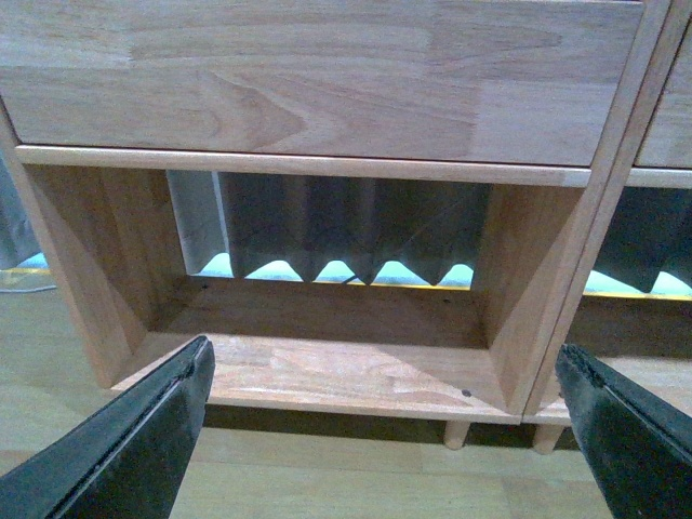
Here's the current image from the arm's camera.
How distant is the point at (682, 185) from the vertical post near (606, 216)?
A: 3.5 cm B: 6.4 cm C: 11.7 cm
B
Looking at this photo, what's the depth of the point at (400, 384)?
A: 37.7 cm B: 62.6 cm C: 173.0 cm D: 104.1 cm
B
I need to know if the point at (110, 89) is closer than 86 cm to the camera.
A: No B: Yes
B
Distance from camera to the vertical post near (606, 216): does it exceed 20 cm?
A: Yes B: No
A
